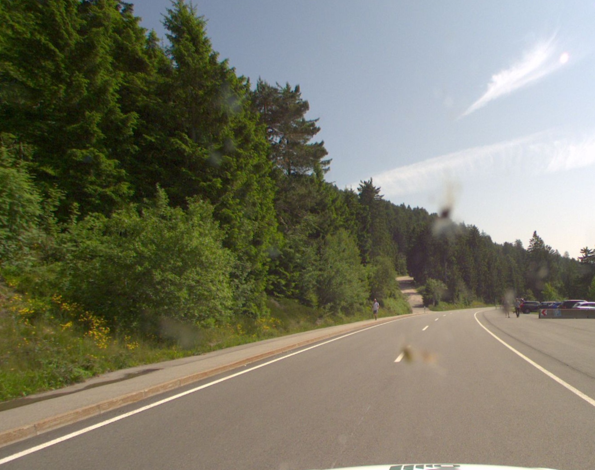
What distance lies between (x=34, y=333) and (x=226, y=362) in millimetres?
3944

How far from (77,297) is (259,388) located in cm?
866

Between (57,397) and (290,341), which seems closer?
(57,397)

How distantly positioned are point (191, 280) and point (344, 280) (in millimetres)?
24133

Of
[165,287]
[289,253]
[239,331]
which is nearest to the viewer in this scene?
[165,287]

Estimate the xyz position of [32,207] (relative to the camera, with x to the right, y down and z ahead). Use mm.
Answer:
(-7251, -615, 15391)

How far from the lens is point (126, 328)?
14.2 metres

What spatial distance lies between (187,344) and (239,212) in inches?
359

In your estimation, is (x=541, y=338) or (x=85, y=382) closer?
(x=85, y=382)

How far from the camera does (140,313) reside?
16373 mm

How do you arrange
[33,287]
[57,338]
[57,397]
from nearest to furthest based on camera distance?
[57,397]
[57,338]
[33,287]

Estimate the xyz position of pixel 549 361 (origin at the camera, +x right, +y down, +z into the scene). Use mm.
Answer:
(6108, 2992, 9384)

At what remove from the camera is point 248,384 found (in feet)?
28.6

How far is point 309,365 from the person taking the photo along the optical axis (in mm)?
10797

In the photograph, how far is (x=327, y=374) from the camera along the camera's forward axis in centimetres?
921

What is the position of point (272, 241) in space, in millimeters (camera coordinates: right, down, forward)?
(-1390, 505, 30528)

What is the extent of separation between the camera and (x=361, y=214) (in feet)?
176

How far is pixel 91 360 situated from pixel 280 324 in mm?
13543

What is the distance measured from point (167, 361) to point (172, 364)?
3.07 feet

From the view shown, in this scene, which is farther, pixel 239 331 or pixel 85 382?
pixel 239 331

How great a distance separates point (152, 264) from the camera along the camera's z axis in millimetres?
15122

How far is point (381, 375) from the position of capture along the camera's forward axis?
8.54 m

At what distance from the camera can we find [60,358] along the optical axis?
10.7m
